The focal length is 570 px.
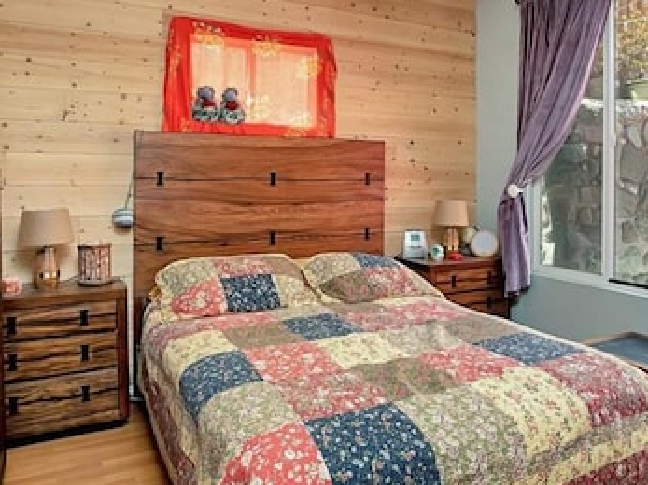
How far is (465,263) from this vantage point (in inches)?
155

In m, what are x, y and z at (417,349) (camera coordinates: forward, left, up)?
(2.35, -0.38, -0.43)

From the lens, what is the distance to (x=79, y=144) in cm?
322

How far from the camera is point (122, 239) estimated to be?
335 centimetres

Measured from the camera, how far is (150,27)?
3.29 metres

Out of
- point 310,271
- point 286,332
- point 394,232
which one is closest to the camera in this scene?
point 286,332

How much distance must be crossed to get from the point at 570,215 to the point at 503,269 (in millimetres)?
603

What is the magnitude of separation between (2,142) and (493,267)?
317 centimetres

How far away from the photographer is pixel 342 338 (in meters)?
2.48

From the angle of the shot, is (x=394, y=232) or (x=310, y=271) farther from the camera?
(x=394, y=232)

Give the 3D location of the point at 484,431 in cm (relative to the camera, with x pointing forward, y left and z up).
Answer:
(173, -48, -56)

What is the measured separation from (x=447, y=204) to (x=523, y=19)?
1.41m

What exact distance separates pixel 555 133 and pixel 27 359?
327 centimetres

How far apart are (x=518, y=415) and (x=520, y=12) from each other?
3080mm

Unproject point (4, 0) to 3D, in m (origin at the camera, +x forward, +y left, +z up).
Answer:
(2.99, 1.69, 1.29)

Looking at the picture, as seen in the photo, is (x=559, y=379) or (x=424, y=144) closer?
(x=559, y=379)

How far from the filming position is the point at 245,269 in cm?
314

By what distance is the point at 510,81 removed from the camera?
403cm

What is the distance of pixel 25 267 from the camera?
319 centimetres

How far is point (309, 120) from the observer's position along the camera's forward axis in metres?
3.76

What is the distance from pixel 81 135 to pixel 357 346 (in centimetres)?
200

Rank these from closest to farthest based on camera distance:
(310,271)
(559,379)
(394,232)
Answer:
(559,379), (310,271), (394,232)
